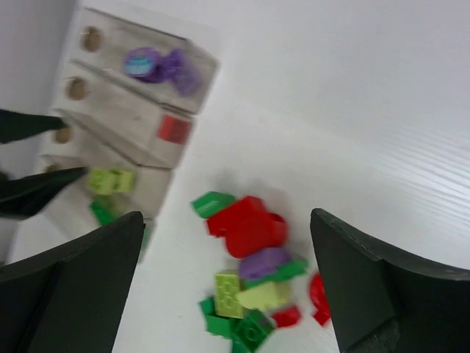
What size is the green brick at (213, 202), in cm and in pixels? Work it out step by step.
Real size ~ 3.9 cm
Edge pixels: (196, 212), (227, 194)
Apparent size = sqrt((227 - 196)**2 + (212 - 194)**2) = 36 px
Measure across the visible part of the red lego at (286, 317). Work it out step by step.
Real size ~ 1.7 cm
Edge pixels: (284, 310), (290, 326)
Apparent size = sqrt((290 - 284)**2 + (326 - 310)**2) = 17 px
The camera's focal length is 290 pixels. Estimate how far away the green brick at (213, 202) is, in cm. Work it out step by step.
Depth = focal length * real size / apparent size = 290 * 3.9 / 36 = 31.4 cm
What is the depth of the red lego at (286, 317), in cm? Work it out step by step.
Depth = focal length * real size / apparent size = 290 * 1.7 / 17 = 29.0 cm
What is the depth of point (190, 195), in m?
0.387
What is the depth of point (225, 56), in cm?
36.7
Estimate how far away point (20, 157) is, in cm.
65.5
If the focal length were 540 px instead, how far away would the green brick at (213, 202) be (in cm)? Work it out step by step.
Depth = focal length * real size / apparent size = 540 * 3.9 / 36 = 58.5 cm
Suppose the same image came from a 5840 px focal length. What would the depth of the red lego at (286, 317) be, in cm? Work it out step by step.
Depth = focal length * real size / apparent size = 5840 * 1.7 / 17 = 584.0 cm
